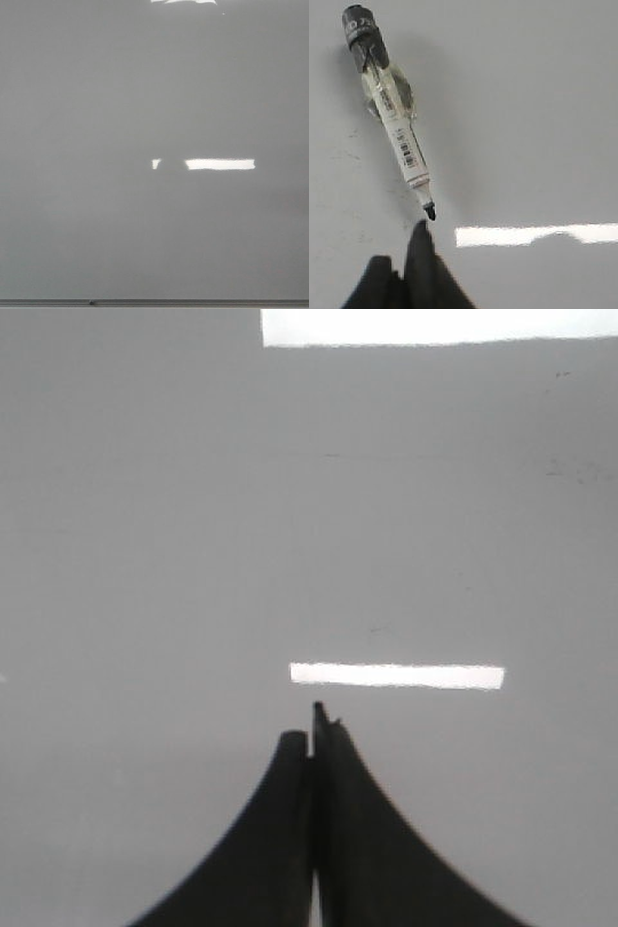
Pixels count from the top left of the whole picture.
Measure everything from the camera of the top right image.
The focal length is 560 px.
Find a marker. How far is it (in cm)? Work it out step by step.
Position in the image: (391, 125)
Endpoints: (359, 5), (426, 218)
Span in the image = sqrt((426 - 359)**2 + (218 - 5)**2) = 223 px
Real span ~ 13.4 cm
Depth = focal length * real span / span in the image = 560 * 13.4 / 223 = 33.7 cm
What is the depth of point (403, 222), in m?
0.341
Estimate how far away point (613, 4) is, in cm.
36.5
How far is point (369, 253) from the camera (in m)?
0.338
